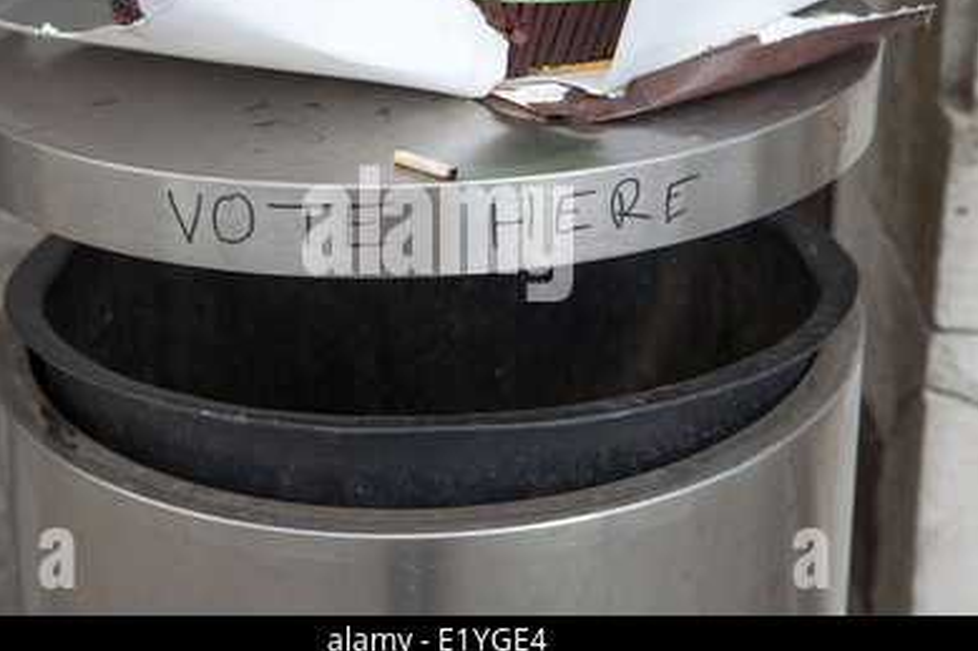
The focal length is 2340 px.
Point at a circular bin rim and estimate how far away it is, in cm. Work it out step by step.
Location: (403, 521)
Edges: (3, 461), (856, 408)
Size in the image = sqrt((856 - 3)^2 + (461 - 408)^2) = 855 px
Actual size ≈ 47.5 cm
Depth = focal length * actual size / size in the image = 2340 * 47.5 / 855 = 130.0 cm
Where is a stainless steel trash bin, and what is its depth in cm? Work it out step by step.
Location: (358, 521)
Edges: (3, 317), (856, 408)
Size in the image = sqrt((856 - 3)^2 + (408 - 317)^2) = 858 px
Actual size ≈ 47.1 cm
Depth = focal length * actual size / size in the image = 2340 * 47.1 / 858 = 128.5 cm
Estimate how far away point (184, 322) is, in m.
1.590
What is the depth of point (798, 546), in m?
1.370
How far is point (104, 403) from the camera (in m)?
1.345
